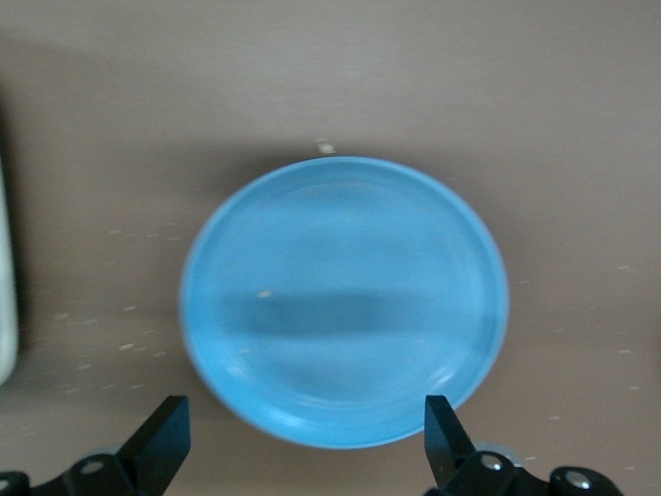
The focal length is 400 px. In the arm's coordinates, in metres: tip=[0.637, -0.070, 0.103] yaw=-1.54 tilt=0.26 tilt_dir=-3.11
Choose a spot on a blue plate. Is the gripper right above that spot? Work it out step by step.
Blue plate: pixel (345, 281)
Going straight down, the gripper lands at: (317, 293)
Gap right in the picture ≈ 0.018 m
Gap up in the picture ≈ 0.007 m
Picture right, in the arm's axes = (cos(yaw), sin(yaw)) = (cos(-1.54), sin(-1.54)) = (0.031, -1.000)
Picture up, in the arm's axes = (-sin(yaw), cos(yaw)) = (1.000, 0.031)
Move = gap right × picture right + gap up × picture up = 0.018 × (0.031, -1.000) + 0.007 × (1.000, 0.031) = (0.008, -0.018) m
Goal = tip + move = (0.637, -0.070) + (0.008, -0.018) = (0.645, -0.088) m
Length of the move = √(0.008² + (-0.018)²) = 0.01970 m
Lined up (within 0.02 m)? 0.01970 < 0.02, so yes
